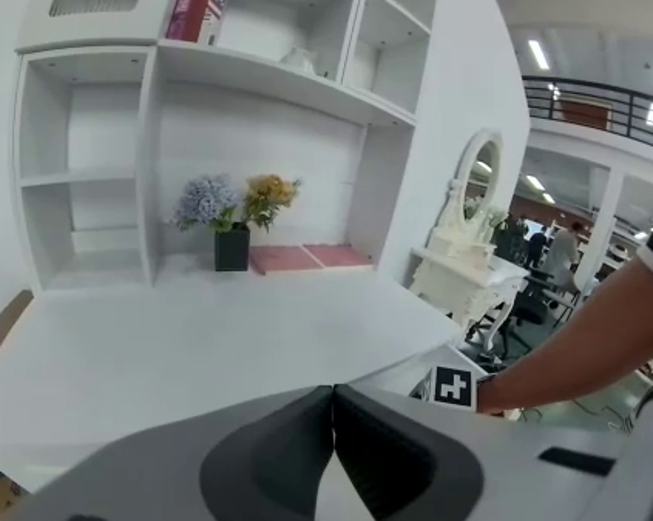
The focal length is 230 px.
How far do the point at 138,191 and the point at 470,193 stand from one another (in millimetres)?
1774

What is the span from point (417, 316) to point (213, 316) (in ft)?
1.622

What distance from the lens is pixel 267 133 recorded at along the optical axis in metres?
0.682

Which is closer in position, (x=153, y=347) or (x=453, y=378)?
(x=453, y=378)

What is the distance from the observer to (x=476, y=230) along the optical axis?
1.531 m

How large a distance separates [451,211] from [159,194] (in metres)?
1.429

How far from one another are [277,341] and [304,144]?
64.9cm

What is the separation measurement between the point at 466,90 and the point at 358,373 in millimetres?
1504

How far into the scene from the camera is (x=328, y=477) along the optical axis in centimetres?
28.1

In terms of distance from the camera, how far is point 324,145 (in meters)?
0.789

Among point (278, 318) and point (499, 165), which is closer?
point (278, 318)

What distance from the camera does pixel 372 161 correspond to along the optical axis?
820 millimetres

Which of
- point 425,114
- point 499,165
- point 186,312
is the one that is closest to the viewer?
point 186,312

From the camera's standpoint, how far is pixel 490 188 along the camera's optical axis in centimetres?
149.1

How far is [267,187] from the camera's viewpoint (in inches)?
22.27

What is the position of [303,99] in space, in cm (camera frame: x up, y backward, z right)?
(48.6, -62.8, -7.0)

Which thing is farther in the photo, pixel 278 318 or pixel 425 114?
pixel 425 114

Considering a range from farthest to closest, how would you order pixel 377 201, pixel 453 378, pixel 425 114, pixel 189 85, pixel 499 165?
1. pixel 499 165
2. pixel 425 114
3. pixel 377 201
4. pixel 189 85
5. pixel 453 378

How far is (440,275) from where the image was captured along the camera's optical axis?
1172mm

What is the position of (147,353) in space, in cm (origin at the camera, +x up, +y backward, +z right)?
(-14.4, -30.0, -28.7)

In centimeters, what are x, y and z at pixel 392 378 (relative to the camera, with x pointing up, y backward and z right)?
(-28.9, -51.4, 16.3)

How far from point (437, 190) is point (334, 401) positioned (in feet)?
4.476

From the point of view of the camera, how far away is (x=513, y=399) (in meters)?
0.223
